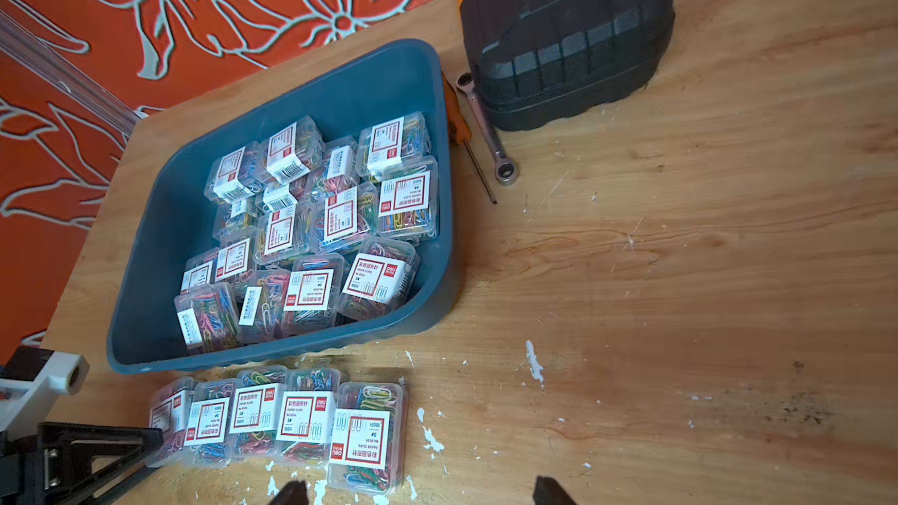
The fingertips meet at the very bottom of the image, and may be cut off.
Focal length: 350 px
Input: Forward distance along the gripper's pointing direction, fingertips to the small wrench located at (495, 145)? Roughly is fine.
Output: Around 0.27 meters.
Input: is it lined up with the small wrench located at (495, 145) within 0.05 meters or not
Output: No.
Input: Tell me the up/down offset of the storage box located at (313, 107) relative to the end effector's line of sight in the wrist image. Roughly is fine.
Output: Up: 0.10 meters.
Input: Project the fingertip-to-storage box located at (313, 107) vector onto the approach axis: how long is it? Roughly is fine.
Output: Around 0.34 meters.
Input: Is the storage box located at (313, 107) left or right of the gripper, and by how much? Roughly is fine.
Output: Left: 0.11 meters.
